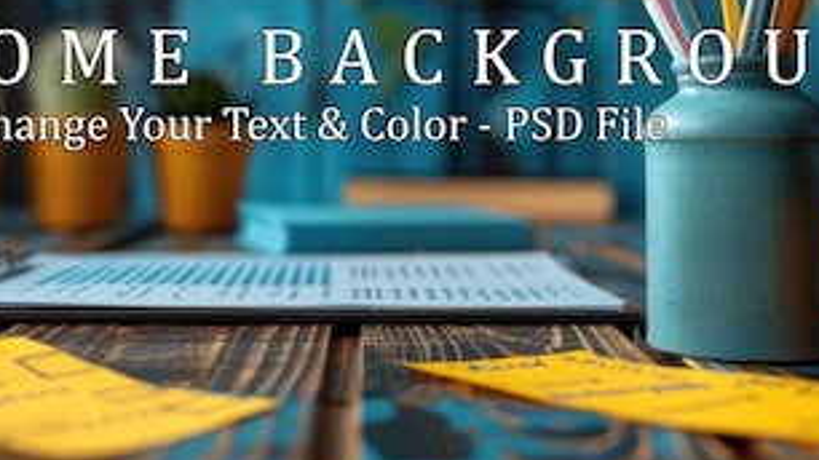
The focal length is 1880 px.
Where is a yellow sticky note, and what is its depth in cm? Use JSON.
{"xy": [718, 399], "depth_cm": 63.5}
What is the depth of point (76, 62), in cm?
137.1
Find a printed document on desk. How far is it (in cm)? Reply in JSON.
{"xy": [279, 290], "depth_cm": 87.4}
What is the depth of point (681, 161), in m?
0.724
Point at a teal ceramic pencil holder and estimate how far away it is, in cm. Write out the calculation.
Pixel: (742, 223)
Opposite edges: (737, 62), (748, 359)
Size in the image = sqrt((748 - 737)^2 + (359 - 62)^2) = 297 px
Actual size: about 11.2 cm
Distance from the camera = focal length * actual size / size in the image = 1880 * 11.2 / 297 = 70.9 cm
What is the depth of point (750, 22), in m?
0.720
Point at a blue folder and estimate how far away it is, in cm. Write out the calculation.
Pixel: (381, 228)
Opposite edges: (242, 225), (533, 231)
Size in the image = sqrt((533 - 242)^2 + (231 - 225)^2) = 291 px
Actual size: about 17.4 cm
Distance from the camera = focal length * actual size / size in the image = 1880 * 17.4 / 291 = 112.4 cm
